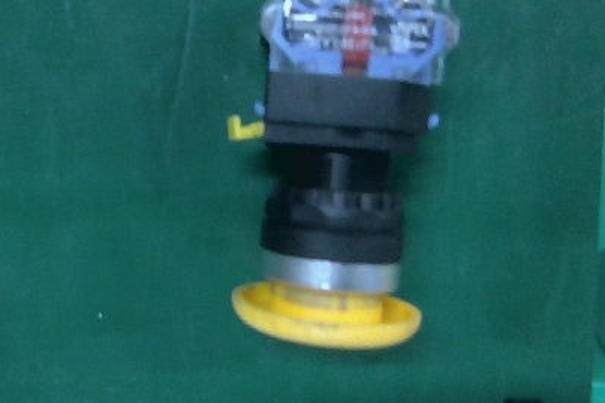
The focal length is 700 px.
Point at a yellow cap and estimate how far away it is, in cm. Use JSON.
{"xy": [324, 318], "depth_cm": 13.5}
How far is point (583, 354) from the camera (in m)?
0.160
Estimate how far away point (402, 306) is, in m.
0.151
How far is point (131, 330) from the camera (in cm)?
16.0
